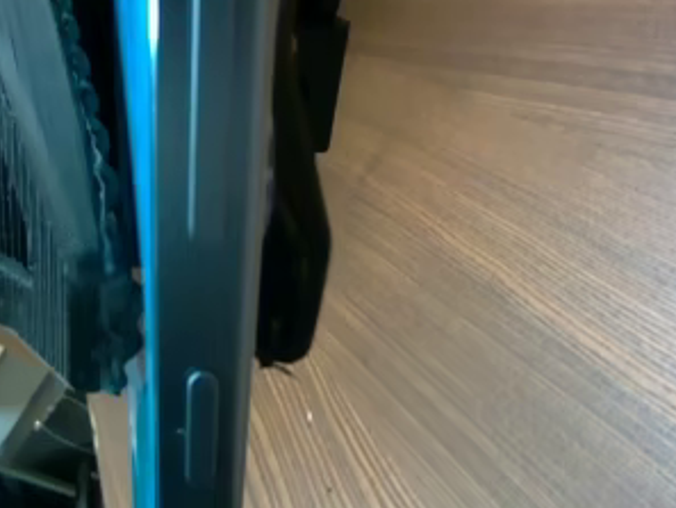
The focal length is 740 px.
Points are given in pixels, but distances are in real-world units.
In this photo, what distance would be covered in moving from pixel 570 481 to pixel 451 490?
0.069m

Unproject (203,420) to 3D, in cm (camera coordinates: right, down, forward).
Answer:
(-1.2, 1.5, 6.4)

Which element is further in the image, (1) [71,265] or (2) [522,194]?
(2) [522,194]

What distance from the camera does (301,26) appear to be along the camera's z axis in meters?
0.152

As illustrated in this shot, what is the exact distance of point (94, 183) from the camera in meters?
0.082

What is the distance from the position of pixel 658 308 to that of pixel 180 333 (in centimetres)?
36.2

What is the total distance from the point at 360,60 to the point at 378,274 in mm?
283

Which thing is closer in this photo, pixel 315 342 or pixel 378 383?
pixel 378 383

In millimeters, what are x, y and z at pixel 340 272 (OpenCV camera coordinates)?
(-1, 15, 601)

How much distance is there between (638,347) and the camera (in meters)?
0.381

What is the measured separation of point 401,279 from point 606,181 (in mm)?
150

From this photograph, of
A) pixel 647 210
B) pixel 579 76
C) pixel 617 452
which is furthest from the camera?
pixel 579 76

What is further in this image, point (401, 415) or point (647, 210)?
point (401, 415)

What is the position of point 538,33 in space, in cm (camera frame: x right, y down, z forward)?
(13.4, -15.2, 55.9)

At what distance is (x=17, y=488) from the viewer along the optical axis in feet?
7.301

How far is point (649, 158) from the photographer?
43.3 centimetres

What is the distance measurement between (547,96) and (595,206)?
10.7 cm

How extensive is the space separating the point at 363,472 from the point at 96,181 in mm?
419

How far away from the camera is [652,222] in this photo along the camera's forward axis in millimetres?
411

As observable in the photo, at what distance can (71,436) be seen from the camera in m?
2.238

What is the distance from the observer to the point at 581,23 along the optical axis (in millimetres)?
528

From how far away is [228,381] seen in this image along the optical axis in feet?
0.209

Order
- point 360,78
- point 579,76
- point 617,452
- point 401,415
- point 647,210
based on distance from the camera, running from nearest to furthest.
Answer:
point 617,452
point 647,210
point 401,415
point 579,76
point 360,78
